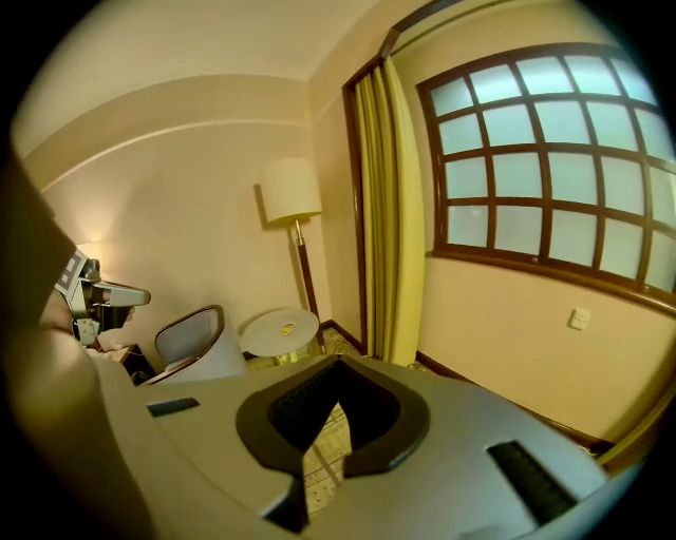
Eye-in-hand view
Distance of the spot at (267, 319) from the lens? 105.2 centimeters
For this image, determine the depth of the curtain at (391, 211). 80.1 centimeters
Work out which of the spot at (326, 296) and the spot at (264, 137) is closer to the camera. The spot at (264, 137)
